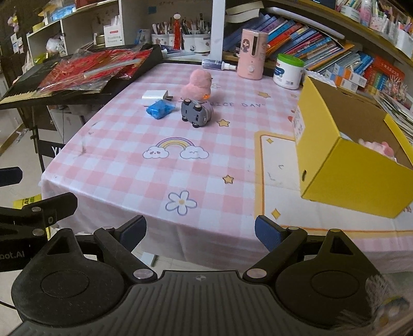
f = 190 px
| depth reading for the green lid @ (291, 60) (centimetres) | 47.4 |
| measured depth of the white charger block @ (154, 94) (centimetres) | 40.8 |
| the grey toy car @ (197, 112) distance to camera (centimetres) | 34.6 |
